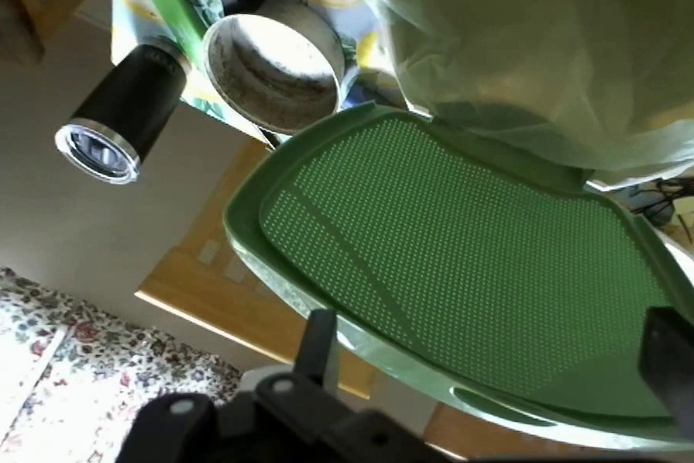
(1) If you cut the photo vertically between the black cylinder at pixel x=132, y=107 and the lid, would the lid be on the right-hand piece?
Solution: Yes.
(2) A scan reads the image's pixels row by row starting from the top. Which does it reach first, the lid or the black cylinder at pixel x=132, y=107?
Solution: The black cylinder.
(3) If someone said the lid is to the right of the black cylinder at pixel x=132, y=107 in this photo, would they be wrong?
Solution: No.
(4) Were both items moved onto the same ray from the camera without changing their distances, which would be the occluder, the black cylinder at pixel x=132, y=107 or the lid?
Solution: The lid.
